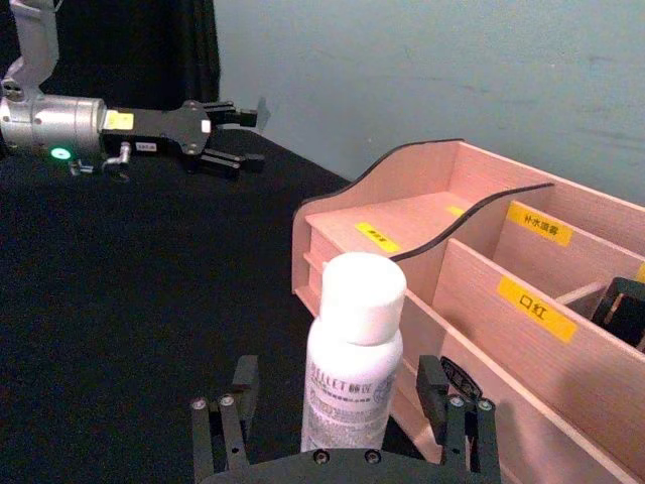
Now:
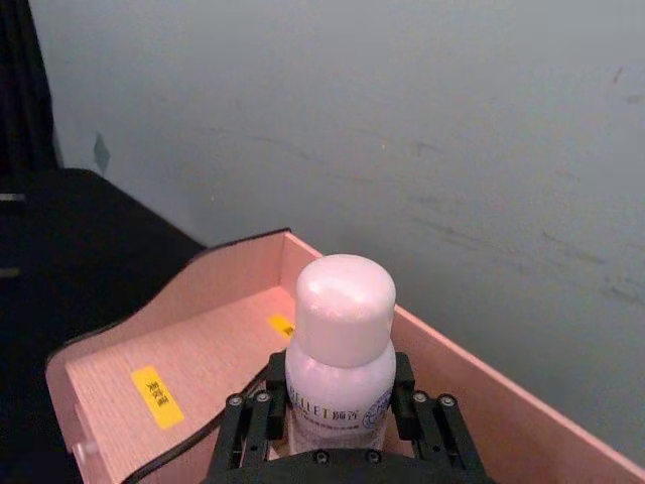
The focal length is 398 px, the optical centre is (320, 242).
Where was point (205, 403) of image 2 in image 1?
[413, 244]
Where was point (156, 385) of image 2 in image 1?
[374, 232]
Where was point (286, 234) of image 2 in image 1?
[460, 142]
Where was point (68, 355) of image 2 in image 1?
[306, 210]
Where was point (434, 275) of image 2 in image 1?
[595, 181]
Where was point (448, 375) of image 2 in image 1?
[623, 231]
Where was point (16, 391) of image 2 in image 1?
[244, 257]
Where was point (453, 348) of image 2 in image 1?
[630, 206]
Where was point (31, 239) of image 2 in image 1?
hidden
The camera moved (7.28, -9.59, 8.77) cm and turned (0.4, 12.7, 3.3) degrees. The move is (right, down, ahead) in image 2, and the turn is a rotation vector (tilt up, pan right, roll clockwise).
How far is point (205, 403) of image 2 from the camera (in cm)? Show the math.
Match in image 1: (413, 244)
Lens distortion: small
Without the rotation = (413, 244) rotated by (-0.4, -12.7, -3.3) degrees = (323, 244)
Shift in y = 244 - 403 = -159 px
Pixels from centre = 244 - 242 = 2 px
Depth = (focal length · move down - pixels from centre · move ahead) / shift = (398 · (-9.59) - 2 · 8.77) / (-159) = (-3816.82 - 17.54) / (-159) = -3834.36 / (-159) = 24.1 cm
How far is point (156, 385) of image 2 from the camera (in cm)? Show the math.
Match in image 1: (374, 232)
Lens distortion: small
Without the rotation = (374, 232) rotated by (-0.4, -12.7, -3.3) degrees = (285, 234)
Shift in y = 234 - 385 = -151 px
Pixels from centre = 234 - 242 = -8 px
Depth = (focal length · move down - pixels from centre · move ahead) / shift = (398 · (-9.59) - (-8) · 8.77) / (-151) = (-3816.82 - (-70.16)) / (-151) = -3746.66 / (-151) = 24.8 cm
